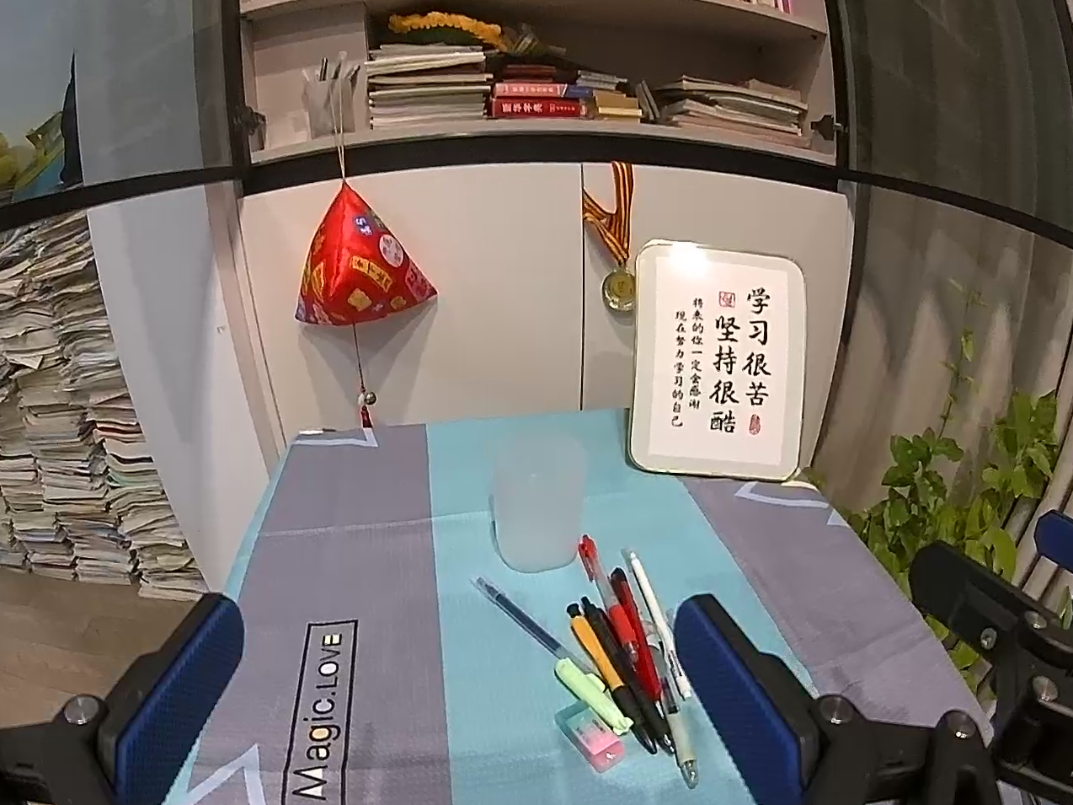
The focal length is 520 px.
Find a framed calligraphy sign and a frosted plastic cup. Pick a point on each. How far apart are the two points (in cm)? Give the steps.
Framed calligraphy sign: pixel (720, 361), depth ≈ 48.1 cm
Frosted plastic cup: pixel (539, 512), depth ≈ 37.7 cm
Gap across the image ≈ 25.0 cm
Depth gap = 48.1 - 37.7 = 10.4 cm
Straight-line distance = sqrt(gap across the image^2 + depth gap^2) = sqrt(25.0^2 + 10.4^2) = 27.1 cm
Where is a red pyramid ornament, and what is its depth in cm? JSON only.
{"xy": [362, 272], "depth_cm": 60.8}
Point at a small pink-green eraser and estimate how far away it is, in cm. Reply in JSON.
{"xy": [594, 737], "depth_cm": 26.4}
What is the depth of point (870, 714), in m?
0.237
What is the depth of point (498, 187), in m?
0.680
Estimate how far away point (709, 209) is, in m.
0.690
